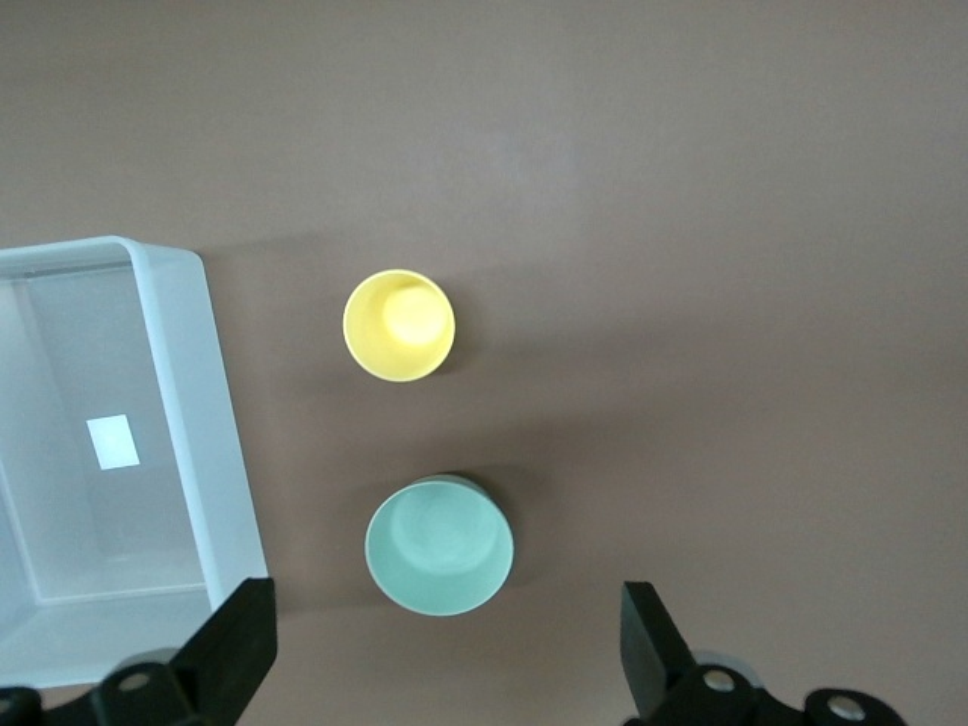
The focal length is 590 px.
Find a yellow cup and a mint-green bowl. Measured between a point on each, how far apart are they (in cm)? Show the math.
Yellow cup: pixel (398, 316), depth: about 47.9 cm
Mint-green bowl: pixel (439, 537), depth: about 52.2 cm
Gap across the image: about 19.5 cm
Depth gap = 52.2 - 47.9 = 4.3 cm
Total distance = sqrt(gap across the image^2 + depth gap^2) = sqrt(19.5^2 + 4.3^2) = 20.0 cm
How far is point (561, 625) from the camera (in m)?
0.538
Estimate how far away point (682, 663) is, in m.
0.114
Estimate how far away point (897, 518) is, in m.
0.510
